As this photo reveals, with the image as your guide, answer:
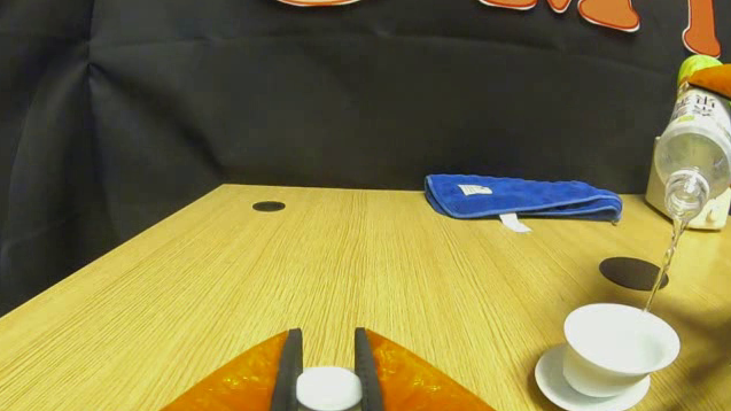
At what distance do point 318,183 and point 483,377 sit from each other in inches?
22.58

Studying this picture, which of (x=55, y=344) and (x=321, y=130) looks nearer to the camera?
(x=55, y=344)

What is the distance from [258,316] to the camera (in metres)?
0.293

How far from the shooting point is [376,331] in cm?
29.0

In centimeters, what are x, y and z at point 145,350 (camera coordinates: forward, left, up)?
(21.6, 15.7, -12.6)

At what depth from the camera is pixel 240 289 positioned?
33.5 centimetres

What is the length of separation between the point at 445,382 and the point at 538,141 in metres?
0.666

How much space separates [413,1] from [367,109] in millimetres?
249

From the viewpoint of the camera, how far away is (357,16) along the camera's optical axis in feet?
1.900

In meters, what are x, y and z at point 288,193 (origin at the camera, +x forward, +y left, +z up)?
(0.701, 0.149, 0.026)

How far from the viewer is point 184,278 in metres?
0.339

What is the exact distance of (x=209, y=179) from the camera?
28.41 inches

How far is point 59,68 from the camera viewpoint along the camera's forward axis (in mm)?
440

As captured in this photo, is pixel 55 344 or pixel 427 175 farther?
pixel 427 175

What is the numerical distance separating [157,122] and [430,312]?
0.641 metres

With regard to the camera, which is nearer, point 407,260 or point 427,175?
point 407,260

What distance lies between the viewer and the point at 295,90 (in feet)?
2.115
